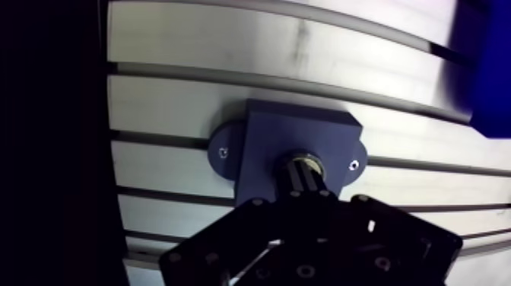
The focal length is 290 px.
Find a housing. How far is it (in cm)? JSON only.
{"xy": [266, 145], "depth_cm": 18.1}
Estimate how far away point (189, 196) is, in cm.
23.4
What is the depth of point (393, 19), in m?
0.167
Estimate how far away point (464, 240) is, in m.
0.293
